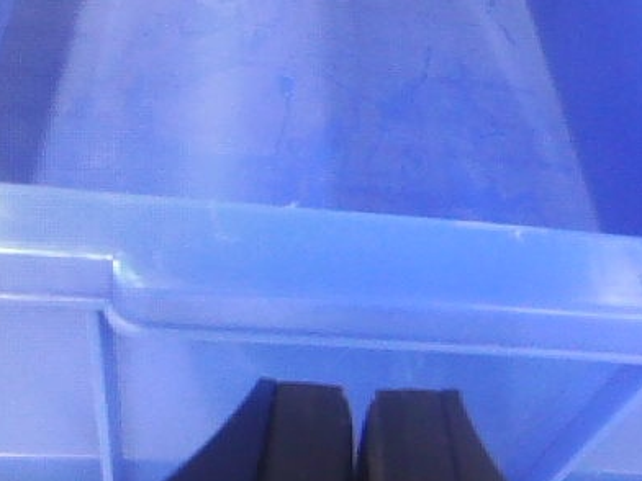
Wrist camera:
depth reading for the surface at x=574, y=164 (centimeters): 45
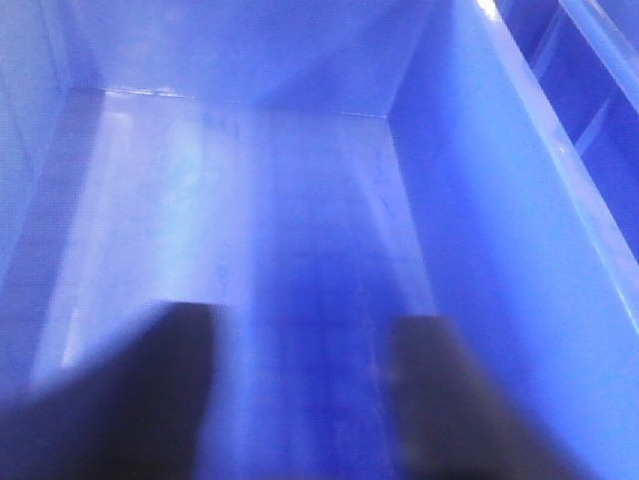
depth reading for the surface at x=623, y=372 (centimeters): 25
